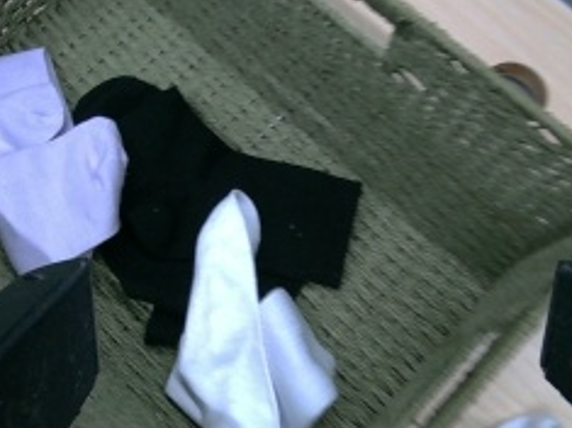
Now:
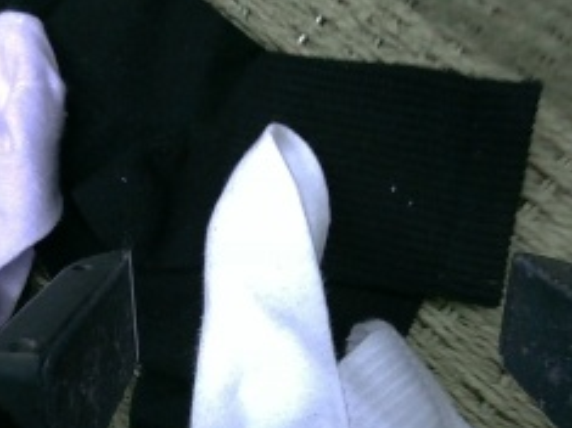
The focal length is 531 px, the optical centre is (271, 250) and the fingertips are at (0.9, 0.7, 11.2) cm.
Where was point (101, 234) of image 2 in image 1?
[140, 237]
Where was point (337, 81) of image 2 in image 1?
[267, 171]
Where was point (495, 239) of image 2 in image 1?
[338, 255]
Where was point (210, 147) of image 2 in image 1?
[200, 196]
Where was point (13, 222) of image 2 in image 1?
[100, 226]
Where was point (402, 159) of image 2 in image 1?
[296, 213]
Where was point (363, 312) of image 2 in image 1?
[274, 284]
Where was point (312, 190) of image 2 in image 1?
[252, 224]
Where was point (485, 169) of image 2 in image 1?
[335, 220]
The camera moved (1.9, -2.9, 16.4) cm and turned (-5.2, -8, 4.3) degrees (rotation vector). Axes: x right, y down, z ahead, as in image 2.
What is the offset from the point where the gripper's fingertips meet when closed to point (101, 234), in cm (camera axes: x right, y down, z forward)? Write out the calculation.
Match in image 1: (140, 237)
Lens distortion: small
Corrected for the turn = (140, 237) rotated by (5.2, 8, -4.3) degrees = (214, 196)
Disparity in x = 214 - 101 = 113 px
Pixels from centre = 214 - 271 = -57 px
Depth = (focal length * move right - pixels from centre * move ahead) / disparity = (531 * 1.9 - (-57) * 16.4) / 113 = (1008.9 - (-934.8)) / 113 = 1943.7 / 113 = 17.2 cm
Right of the camera = (x - centre x) * depth / focal length = (101 - 271) * 17.2 / 531 = -5.5 cm
Down from the camera = (y - centre y) * depth / focal length = (234 - 250) * 17.2 / 531 = -0.5 cm
From the fingertips = (right, down, depth) - fingertips = (-5.5, -0.5, 17.2) - (0.9, 0.7, 11.2) = (-6.4, -1.2, 6.0) cm
If I closed now, would that point be between the fingertips? no
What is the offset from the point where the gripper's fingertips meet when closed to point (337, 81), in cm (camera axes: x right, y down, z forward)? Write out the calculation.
Match in image 1: (267, 171)
Lens distortion: small
Corrected for the turn = (267, 171) rotated by (5.2, 8, -4.3) degrees = (334, 118)
Disparity in y = 118 - 81 = 37 px
Pixels from centre = 118 - 250 = -132 px
Depth = (focal length * move down - pixels from centre * move ahead) / disparity = (531 * (-2.9) - (-132) * 16.4) / 37 = (-1539.9 - (-2164.8)) / 37 = 624.9 / 37 = 16.9 cm
Right of the camera = (x - centre x) * depth / focal length = (337 - 271) * 16.9 / 531 = 2.1 cm
Down from the camera = (y - centre y) * depth / focal length = (81 - 250) * 16.9 / 531 = -5.4 cm
From the fingertips = (right, down, depth) - fingertips = (2.1, -5.4, 16.9) - (0.9, 0.7, 11.2) = (1.2, -6.1, 5.7) cm
If I closed now, would that point be between the fingertips? no
